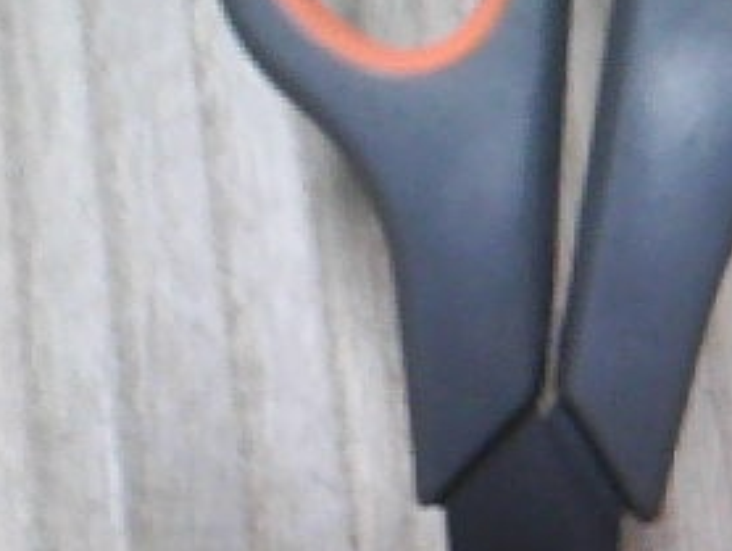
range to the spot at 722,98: 9.7 centimeters
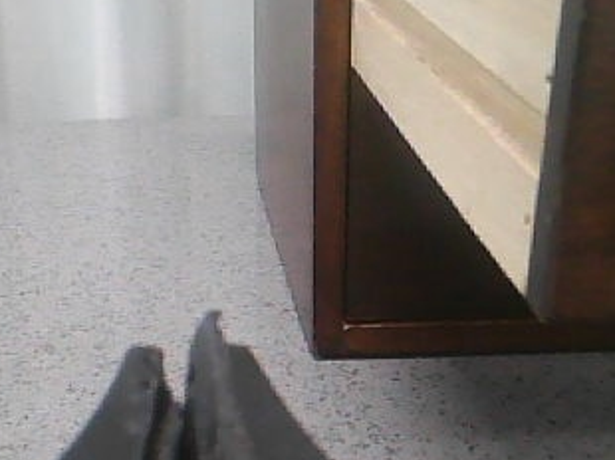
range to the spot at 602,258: 17.6 centimeters
